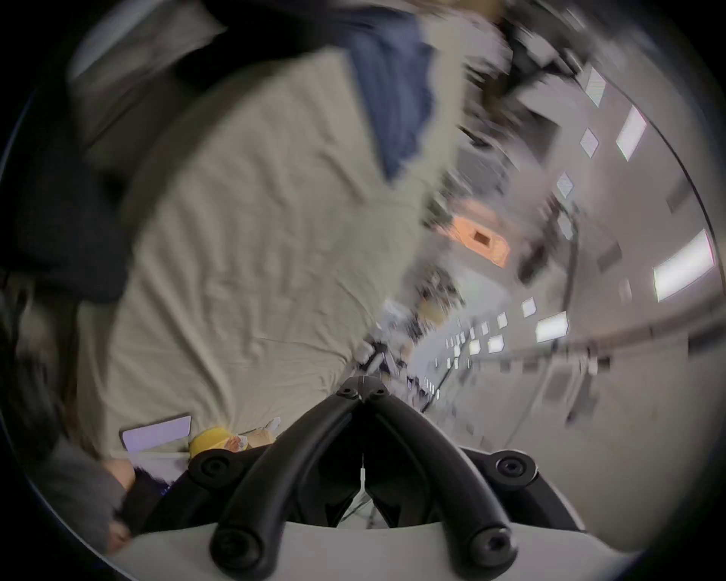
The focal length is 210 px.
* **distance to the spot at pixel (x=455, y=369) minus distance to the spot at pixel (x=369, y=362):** 8.9 feet.
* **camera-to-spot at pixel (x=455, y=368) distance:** 22.0 feet.
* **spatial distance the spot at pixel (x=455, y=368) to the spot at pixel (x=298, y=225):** 25.3 feet.
